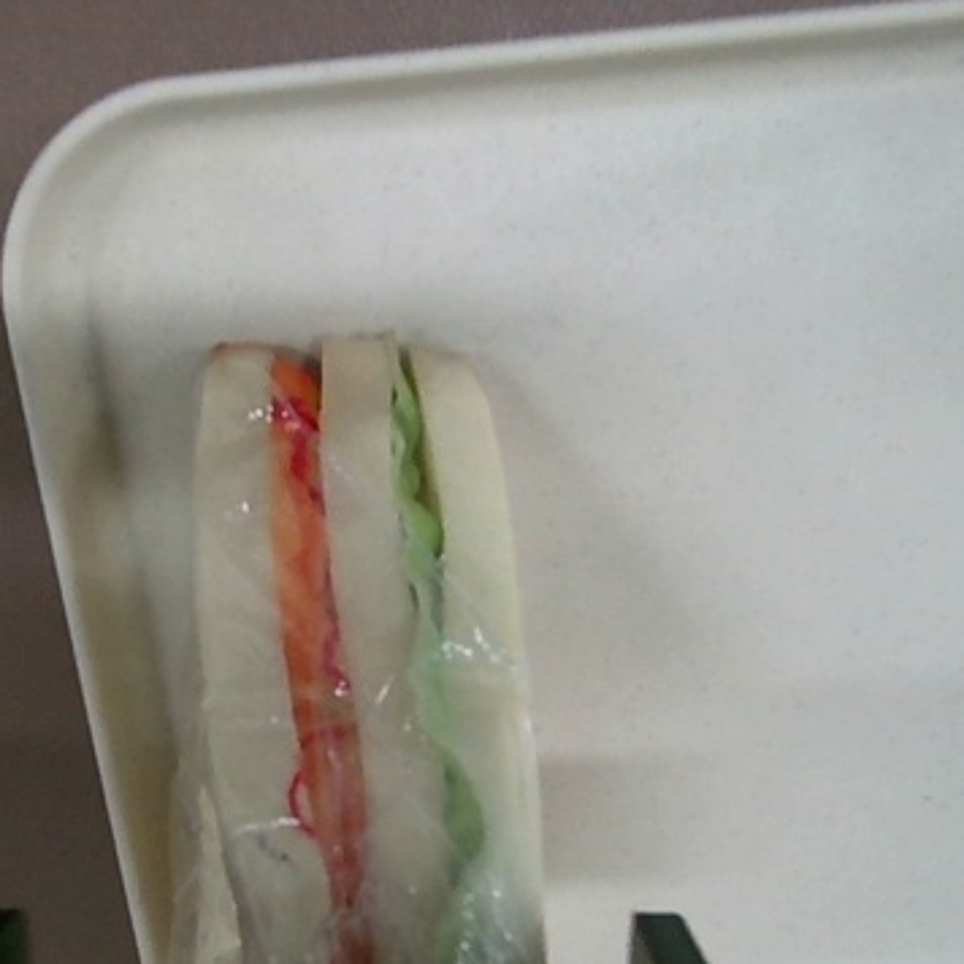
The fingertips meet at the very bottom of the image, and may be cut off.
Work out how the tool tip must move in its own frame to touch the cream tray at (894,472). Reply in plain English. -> Using the gripper's own axes, the move from the fingertips to the cream tray at (894,472) is 4.0 inches right, 2.7 inches up and 1.6 inches forward.
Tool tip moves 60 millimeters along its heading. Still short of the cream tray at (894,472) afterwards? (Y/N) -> N
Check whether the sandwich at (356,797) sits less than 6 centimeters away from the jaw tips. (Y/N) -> Y
